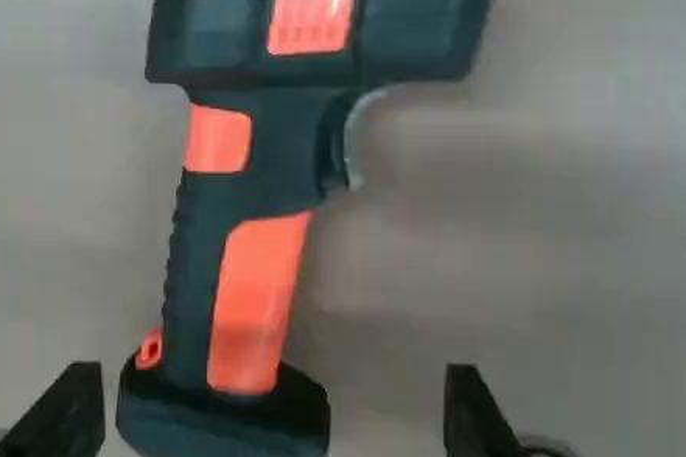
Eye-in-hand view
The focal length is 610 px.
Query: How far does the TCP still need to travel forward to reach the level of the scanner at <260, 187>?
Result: about 2.7 centimetres
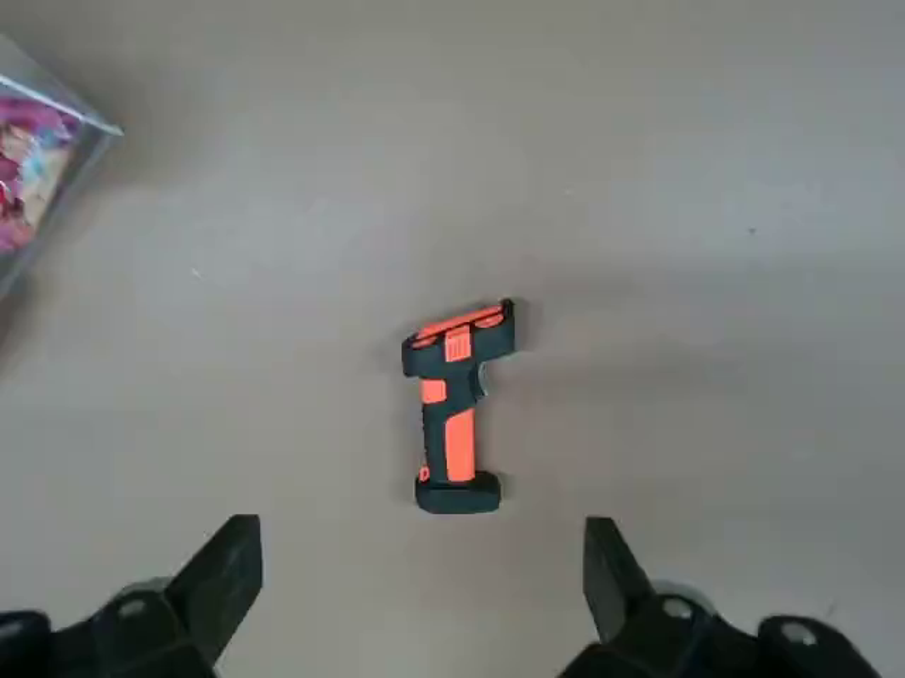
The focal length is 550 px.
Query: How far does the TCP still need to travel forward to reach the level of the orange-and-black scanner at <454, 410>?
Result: about 31.8 centimetres
